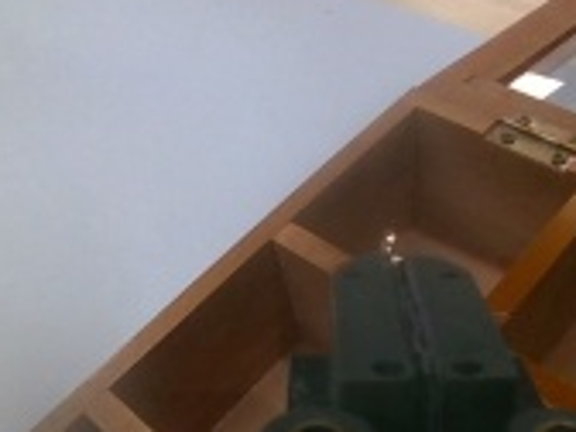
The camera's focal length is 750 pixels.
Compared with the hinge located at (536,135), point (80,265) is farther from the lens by 6.9 cm.
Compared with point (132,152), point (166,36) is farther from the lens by 5.4 cm.
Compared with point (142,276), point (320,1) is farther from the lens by 9.6 cm.
